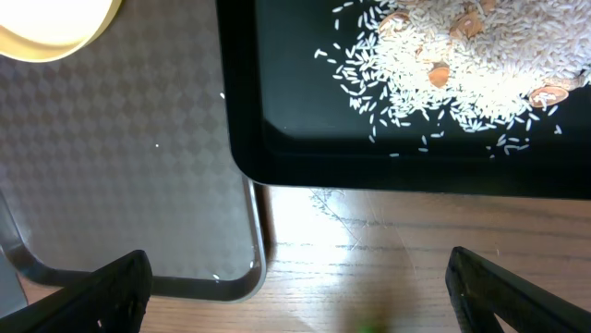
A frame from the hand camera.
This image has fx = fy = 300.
Which object lies further away from the lens, pixel x=155, y=225 or pixel x=423, y=276?
Pixel x=155, y=225.
Depth of pixel x=472, y=85 from the viewer? No need to be exact. Say it as you would aloud.
Nineteen centimetres.
Between pixel x=15, y=233 and pixel x=571, y=282, which is further from where the shot was taken?
Pixel x=15, y=233.
What's the camera depth reading for pixel x=42, y=160? No need to be exact. Say it as you would aloud.
Twenty-eight centimetres.
i need the depth for pixel x=269, y=126
No need to be exact. Say it as you would aloud.
Twenty-three centimetres.
I'd like to know the distance between pixel x=15, y=233 and pixel x=269, y=126. No need to be exact. Say it as you would aloud.
Thirty-one centimetres.
How much is the distance from pixel x=155, y=225 to pixel x=423, y=276? No need to be exact. Say it as you would aloud.
Twenty-four centimetres.
